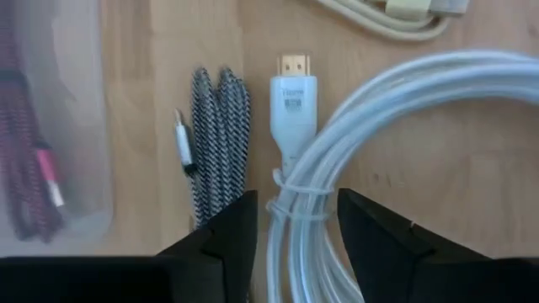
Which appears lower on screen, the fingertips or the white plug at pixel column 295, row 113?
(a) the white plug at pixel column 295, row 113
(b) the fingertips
(b)
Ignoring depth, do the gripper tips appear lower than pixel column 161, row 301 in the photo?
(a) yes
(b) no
(b)
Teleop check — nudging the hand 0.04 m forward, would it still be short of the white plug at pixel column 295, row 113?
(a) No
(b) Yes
(a)
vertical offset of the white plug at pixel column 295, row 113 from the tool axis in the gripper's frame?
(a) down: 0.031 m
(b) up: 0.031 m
(b)
